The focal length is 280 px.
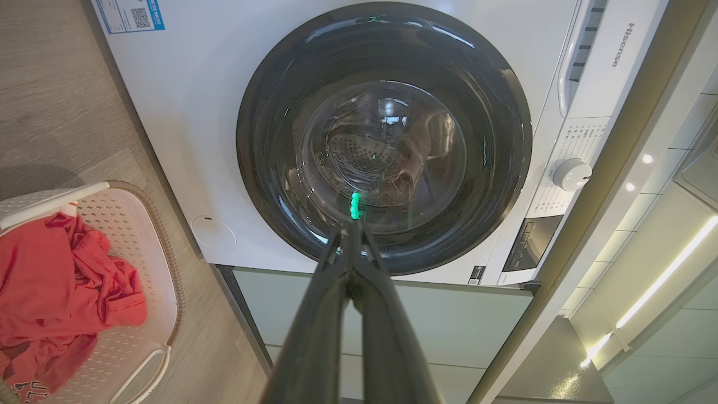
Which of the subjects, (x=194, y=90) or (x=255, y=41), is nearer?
(x=255, y=41)

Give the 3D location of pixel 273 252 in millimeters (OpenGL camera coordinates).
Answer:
(-197, -140, -648)

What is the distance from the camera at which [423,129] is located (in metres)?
0.449

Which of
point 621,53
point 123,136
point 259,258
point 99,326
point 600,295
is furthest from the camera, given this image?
point 600,295

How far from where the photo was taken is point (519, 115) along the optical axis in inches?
14.64

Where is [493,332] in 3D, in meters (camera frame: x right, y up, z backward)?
(0.362, -0.371, -0.721)

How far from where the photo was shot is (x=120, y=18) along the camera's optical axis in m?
0.409

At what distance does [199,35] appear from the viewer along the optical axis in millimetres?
407

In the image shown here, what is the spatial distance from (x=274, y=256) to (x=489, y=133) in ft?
1.728

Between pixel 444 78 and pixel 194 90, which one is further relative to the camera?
pixel 194 90

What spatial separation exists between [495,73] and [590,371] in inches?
58.91

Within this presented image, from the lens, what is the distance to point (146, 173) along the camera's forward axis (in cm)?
55.3

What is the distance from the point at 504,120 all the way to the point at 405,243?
0.922ft

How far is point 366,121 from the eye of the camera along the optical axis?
462mm

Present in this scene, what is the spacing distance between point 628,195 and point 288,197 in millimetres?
568

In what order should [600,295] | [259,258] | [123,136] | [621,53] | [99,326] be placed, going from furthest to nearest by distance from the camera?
1. [600,295]
2. [259,258]
3. [123,136]
4. [99,326]
5. [621,53]

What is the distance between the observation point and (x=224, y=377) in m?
0.870

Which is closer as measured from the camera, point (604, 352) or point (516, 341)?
point (516, 341)

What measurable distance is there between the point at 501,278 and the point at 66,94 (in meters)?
0.861

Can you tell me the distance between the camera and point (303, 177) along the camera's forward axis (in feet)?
1.680

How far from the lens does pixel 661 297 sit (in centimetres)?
92.2

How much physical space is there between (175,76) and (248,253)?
1.333 ft

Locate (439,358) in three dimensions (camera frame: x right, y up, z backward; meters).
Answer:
(0.254, -0.512, -0.840)
